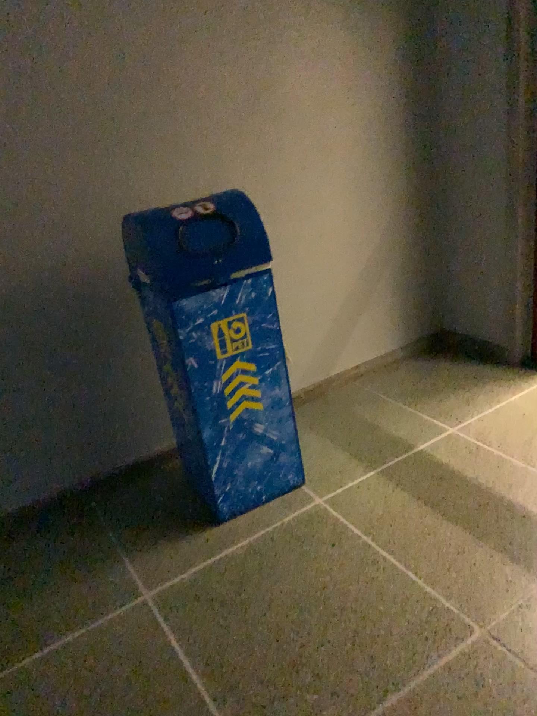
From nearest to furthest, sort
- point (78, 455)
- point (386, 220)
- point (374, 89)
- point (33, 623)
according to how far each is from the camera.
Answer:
point (33, 623) → point (78, 455) → point (374, 89) → point (386, 220)

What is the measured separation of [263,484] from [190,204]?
1.01 metres

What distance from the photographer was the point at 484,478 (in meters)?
2.14

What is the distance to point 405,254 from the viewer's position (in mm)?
2967

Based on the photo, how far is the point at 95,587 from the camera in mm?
1931

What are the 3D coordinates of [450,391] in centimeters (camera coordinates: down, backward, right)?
(19, -275, 84)

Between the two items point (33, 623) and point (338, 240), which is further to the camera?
point (338, 240)

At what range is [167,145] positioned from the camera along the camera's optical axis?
2.20m

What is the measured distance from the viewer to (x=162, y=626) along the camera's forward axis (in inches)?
68.7

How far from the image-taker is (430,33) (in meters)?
2.62

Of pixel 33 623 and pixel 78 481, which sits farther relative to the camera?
pixel 78 481

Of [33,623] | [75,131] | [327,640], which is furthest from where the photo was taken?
[75,131]

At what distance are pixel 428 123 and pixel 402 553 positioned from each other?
1.96 m

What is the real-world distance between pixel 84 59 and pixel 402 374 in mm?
1959

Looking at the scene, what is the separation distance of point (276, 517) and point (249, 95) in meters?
1.60

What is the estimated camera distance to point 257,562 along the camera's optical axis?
1.93m

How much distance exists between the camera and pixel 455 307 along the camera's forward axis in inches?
122

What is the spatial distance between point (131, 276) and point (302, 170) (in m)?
1.00

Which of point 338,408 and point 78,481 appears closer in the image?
point 78,481

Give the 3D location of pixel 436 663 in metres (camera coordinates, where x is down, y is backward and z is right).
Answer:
(0.79, -1.50, 0.43)

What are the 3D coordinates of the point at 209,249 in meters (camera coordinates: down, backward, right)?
(-0.31, -1.83, -0.18)

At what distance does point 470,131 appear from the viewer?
8.65ft

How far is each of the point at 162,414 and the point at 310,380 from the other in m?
0.74
